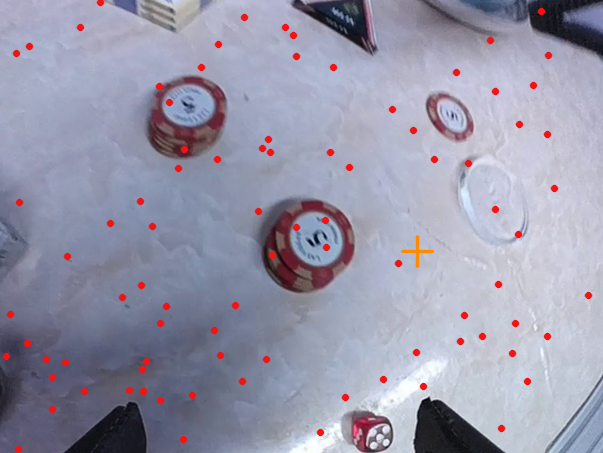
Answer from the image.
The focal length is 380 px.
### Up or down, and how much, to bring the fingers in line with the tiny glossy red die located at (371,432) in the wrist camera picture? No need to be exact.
down by 63 millimeters

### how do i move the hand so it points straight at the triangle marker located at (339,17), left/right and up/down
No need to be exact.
right by 47 millimeters and up by 127 millimeters

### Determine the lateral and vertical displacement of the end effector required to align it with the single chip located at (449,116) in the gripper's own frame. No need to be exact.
right by 123 millimeters and up by 62 millimeters

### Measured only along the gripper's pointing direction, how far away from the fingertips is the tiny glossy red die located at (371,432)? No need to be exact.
39 millimeters

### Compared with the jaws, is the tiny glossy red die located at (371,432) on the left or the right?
right

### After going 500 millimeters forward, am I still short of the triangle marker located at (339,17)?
no

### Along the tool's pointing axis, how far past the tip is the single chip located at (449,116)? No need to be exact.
188 millimeters

